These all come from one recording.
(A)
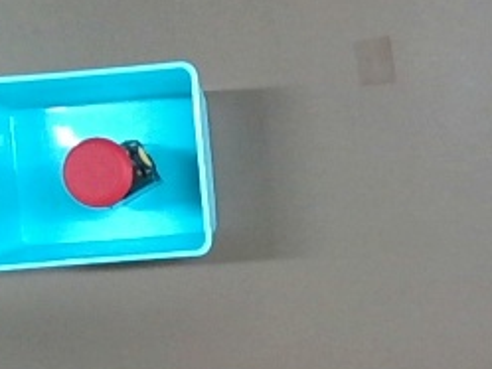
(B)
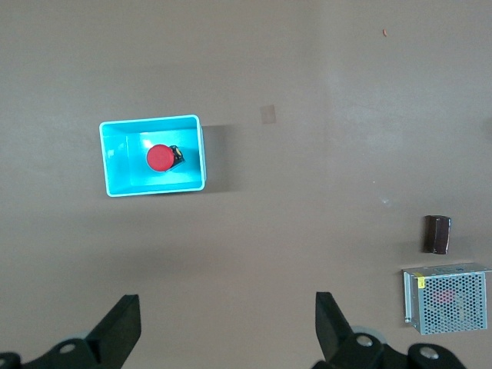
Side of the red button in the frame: left.
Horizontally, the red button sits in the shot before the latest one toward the left.
